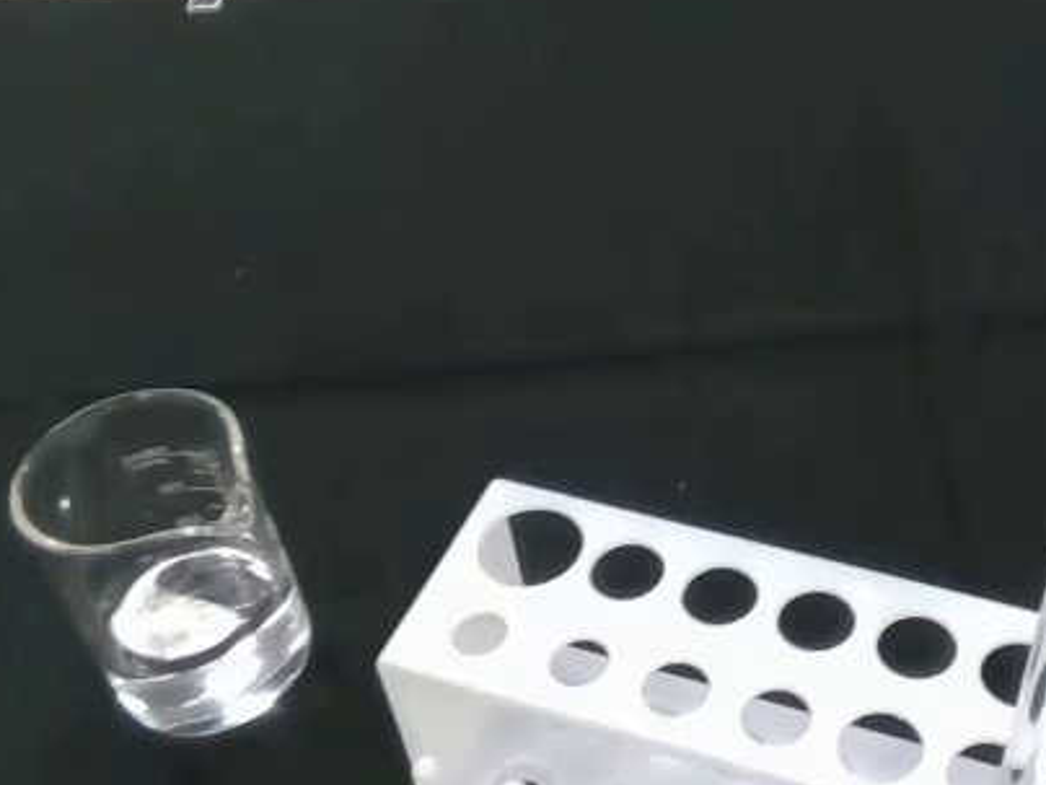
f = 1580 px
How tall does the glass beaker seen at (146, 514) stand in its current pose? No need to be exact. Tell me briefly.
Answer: It's 0.10 metres tall.
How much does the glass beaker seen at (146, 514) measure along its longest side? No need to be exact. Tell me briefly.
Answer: About 0.11 metres.
